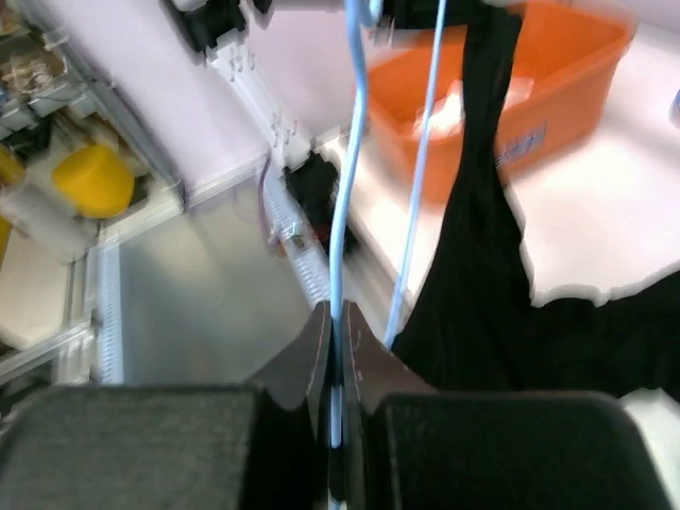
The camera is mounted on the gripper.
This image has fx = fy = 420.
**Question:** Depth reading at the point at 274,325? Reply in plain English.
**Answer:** The distance between the camera and the point at 274,325 comes out to 65.2cm.

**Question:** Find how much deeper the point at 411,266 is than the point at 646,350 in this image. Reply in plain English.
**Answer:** How much farther the point at 411,266 is than the point at 646,350 from the camera: 20.8cm.

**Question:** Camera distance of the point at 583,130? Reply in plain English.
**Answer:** The point at 583,130 has a depth from the camera of 66.4cm.

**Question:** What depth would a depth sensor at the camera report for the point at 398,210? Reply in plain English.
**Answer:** The point at 398,210 appears at a camera distance of 73.0cm.

